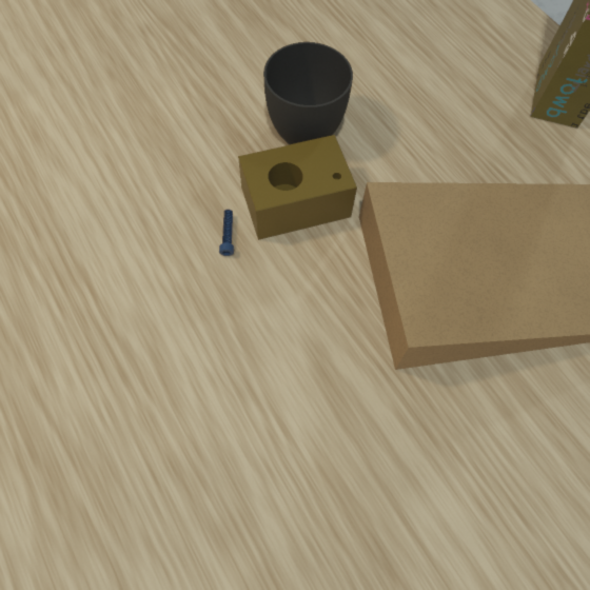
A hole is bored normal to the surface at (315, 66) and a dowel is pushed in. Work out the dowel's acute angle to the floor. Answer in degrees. 5
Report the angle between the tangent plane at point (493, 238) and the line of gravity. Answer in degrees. 79
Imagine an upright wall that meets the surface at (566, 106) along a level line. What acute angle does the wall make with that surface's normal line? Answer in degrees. 90
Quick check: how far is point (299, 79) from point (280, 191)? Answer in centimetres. 10
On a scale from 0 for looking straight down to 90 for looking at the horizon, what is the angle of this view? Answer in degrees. 26
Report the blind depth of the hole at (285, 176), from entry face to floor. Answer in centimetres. 2
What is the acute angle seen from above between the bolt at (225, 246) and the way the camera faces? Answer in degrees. 3
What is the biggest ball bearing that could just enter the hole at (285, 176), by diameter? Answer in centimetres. 2
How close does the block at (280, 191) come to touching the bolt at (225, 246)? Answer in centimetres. 1
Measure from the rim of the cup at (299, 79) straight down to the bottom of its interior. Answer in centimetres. 5
